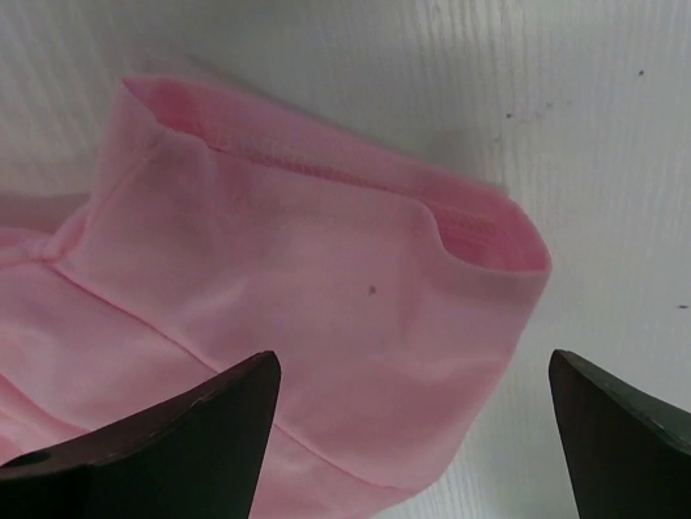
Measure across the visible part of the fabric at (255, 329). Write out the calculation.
Real size: about 16.0 cm
Edge pixels: (51, 234), (466, 427)
Size in pixels = sqrt((466 - 51)^2 + (427 - 234)^2) = 458 px
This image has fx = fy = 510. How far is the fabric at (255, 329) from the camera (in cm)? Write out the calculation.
Depth = focal length * real size / size in pixels = 510 * 16.0 / 458 = 17.8 cm
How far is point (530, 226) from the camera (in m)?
0.177
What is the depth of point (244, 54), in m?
0.140
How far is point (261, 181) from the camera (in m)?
0.157
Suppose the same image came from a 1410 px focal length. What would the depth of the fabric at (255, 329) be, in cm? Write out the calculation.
Depth = focal length * real size / size in pixels = 1410 * 16.0 / 458 = 49.3 cm
